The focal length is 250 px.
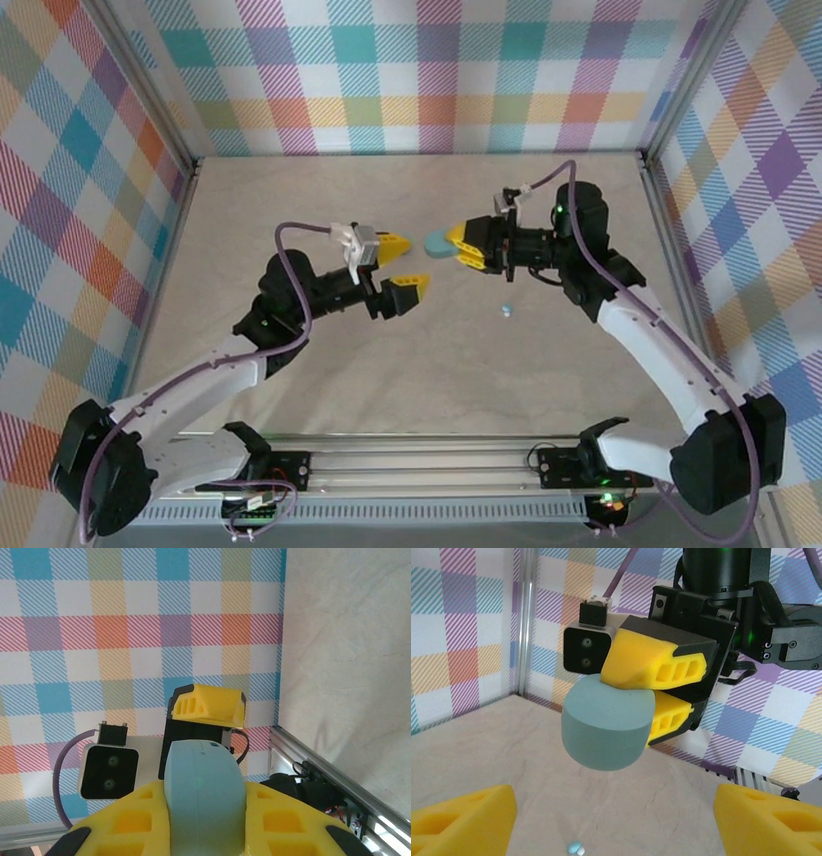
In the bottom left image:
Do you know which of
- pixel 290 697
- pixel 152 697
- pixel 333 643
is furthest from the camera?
pixel 152 697

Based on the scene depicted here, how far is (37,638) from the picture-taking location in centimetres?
65.8

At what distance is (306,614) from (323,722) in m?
0.248

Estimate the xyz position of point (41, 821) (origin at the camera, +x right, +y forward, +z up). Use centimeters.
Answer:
(-49.9, 77.8, -36.8)

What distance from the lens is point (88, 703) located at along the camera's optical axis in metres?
0.717

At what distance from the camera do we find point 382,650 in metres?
0.384

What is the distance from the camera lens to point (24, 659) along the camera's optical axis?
2.184 feet

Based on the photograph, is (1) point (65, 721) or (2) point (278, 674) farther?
(2) point (278, 674)

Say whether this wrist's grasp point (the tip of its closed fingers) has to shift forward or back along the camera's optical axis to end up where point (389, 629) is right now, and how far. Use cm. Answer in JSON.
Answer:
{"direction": "forward", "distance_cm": 27.5}

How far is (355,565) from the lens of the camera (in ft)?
1.397

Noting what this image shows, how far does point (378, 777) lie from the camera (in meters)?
0.407

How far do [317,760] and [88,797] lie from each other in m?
0.522

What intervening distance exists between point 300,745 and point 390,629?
0.360 m

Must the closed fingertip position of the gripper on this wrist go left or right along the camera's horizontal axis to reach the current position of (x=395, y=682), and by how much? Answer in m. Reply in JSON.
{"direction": "right", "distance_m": 0.280}

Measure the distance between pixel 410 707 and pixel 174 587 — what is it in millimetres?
588

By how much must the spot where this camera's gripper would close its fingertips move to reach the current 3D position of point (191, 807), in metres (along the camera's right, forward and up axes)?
(-0.005, -0.017, 0.004)

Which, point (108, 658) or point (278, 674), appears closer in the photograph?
point (108, 658)

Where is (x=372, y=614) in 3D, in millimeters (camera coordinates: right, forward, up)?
(270, 398, 140)

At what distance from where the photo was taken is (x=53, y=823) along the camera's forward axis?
2.570ft

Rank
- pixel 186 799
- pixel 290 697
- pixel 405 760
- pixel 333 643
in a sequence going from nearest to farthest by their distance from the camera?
1. pixel 186 799
2. pixel 405 760
3. pixel 333 643
4. pixel 290 697

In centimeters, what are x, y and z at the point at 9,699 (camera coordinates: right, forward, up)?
(-52.7, 68.4, 1.0)

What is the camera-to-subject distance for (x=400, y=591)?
0.351 m

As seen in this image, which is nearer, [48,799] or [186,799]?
[186,799]

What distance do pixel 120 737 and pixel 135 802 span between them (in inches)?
5.70

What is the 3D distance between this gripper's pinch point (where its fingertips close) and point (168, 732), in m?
0.123

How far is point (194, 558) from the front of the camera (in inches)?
26.45

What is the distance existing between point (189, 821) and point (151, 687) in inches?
26.70
